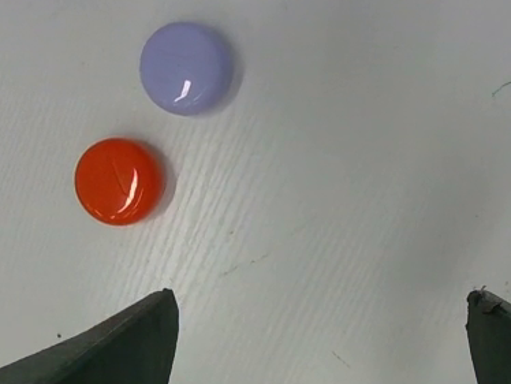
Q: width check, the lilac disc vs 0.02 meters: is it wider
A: Yes
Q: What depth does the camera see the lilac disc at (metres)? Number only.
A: 0.286
